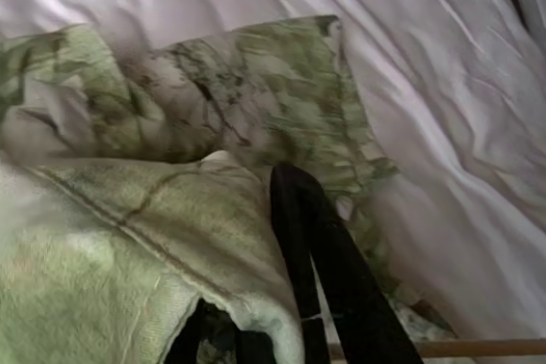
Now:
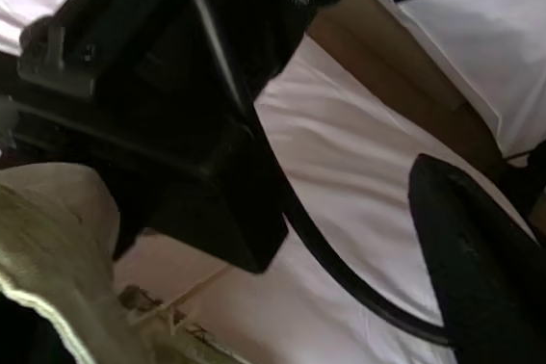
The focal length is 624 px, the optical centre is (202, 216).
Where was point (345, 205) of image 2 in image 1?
out of view
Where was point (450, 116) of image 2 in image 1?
out of view
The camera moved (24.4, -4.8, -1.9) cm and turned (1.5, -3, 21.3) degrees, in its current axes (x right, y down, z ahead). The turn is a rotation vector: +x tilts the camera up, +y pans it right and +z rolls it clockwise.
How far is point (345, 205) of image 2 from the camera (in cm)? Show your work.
Match in image 1: out of view, so can't triangulate
Depth ≈ 53.4 cm
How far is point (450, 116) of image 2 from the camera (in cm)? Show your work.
Match in image 1: out of view, so can't triangulate
Depth ≈ 117.1 cm
